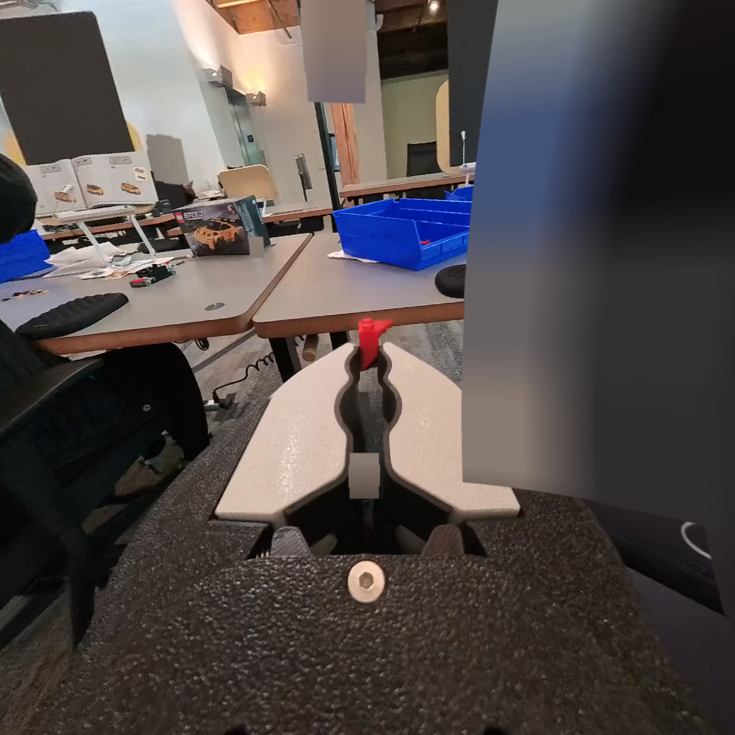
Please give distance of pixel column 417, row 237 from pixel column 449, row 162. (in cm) About 52.6 centimetres.
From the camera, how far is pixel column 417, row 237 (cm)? About 59.6 centimetres.
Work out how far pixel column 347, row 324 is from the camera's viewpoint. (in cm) About 51.8 centimetres.
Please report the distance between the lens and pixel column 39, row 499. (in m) About 0.451 metres.
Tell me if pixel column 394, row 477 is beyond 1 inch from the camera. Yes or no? Yes.
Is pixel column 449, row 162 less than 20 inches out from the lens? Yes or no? No.
